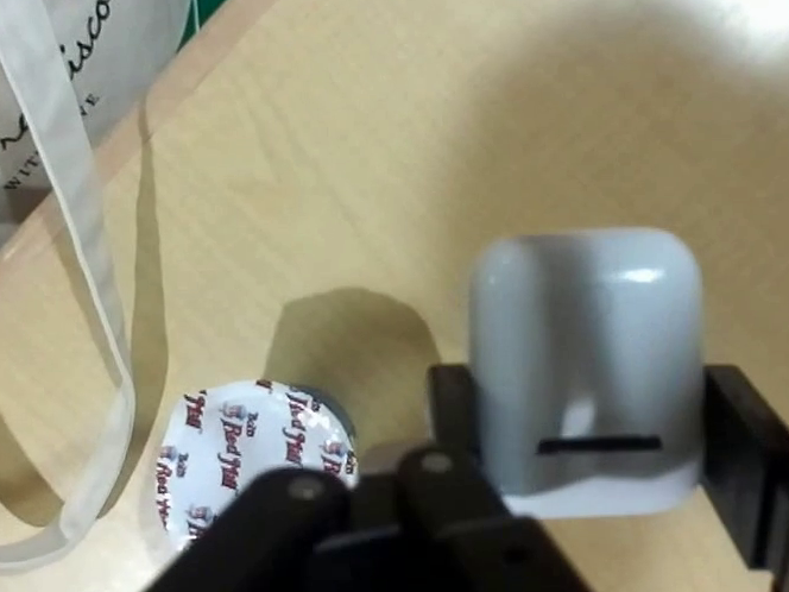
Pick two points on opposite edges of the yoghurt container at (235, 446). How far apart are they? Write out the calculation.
True size ≈ 9.8 cm
Edges: (154, 483), (340, 412)
Apparent size = √((340 − 154)² + (483 − 412)²) = 199 px
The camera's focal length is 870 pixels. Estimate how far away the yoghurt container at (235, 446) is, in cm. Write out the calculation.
Distance from the camera = focal length × true size ÷ apparent size = 870 × 9.8 ÷ 199 = 42.8 cm
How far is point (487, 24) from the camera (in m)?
0.468
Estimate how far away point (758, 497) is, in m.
0.136
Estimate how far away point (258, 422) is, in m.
0.414
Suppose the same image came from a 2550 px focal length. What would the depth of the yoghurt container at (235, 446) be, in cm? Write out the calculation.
Distance from the camera = focal length × true size ÷ apparent size = 2550 × 9.8 ÷ 199 = 125.6 cm
